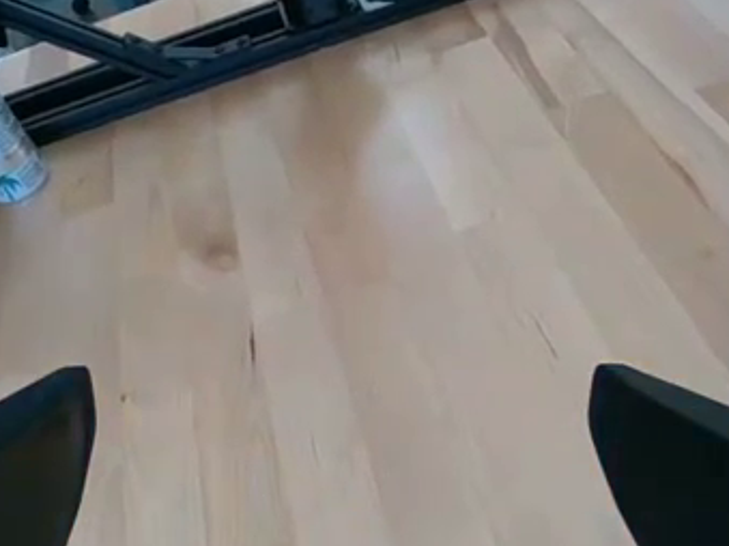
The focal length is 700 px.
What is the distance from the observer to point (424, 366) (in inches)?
15.89

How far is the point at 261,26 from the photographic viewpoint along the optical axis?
0.64 m

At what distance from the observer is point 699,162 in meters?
0.46

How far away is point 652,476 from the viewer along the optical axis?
0.316 feet

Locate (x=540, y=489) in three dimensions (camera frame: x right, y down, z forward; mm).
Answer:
(84, 105, 351)

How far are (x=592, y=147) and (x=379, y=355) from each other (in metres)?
0.21

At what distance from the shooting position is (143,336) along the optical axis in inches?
17.80

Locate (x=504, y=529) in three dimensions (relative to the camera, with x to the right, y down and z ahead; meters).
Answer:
(0.065, 0.122, 0.340)

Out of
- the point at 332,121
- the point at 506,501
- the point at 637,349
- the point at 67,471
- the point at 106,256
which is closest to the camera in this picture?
the point at 67,471

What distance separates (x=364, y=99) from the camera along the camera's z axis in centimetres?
56.7

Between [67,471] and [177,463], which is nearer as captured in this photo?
[67,471]

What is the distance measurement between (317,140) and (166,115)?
0.509 ft

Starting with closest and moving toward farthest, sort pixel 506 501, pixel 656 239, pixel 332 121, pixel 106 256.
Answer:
pixel 506 501, pixel 656 239, pixel 106 256, pixel 332 121

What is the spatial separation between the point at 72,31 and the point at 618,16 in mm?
435

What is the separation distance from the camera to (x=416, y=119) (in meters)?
0.54

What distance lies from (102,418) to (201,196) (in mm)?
189

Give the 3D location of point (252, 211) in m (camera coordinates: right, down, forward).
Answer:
(-0.082, -0.045, 0.508)

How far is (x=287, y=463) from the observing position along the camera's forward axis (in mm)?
380

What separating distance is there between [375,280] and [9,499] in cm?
37.8

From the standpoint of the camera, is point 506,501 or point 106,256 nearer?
point 506,501

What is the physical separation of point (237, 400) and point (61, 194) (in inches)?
10.86

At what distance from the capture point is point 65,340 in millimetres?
463

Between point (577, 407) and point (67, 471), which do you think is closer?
point (67, 471)
